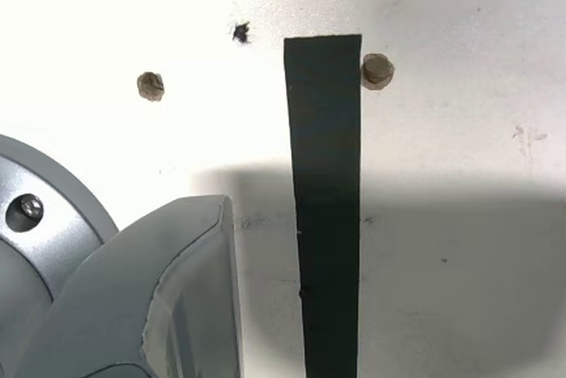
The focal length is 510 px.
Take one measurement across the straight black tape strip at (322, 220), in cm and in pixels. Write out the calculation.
Physical size ≈ 1.9 cm
Edge pixels: (297, 220), (358, 220)
Size in the image = 358 - 297 = 61 px
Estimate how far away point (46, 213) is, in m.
0.17
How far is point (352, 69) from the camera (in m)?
0.13
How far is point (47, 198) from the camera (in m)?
0.17
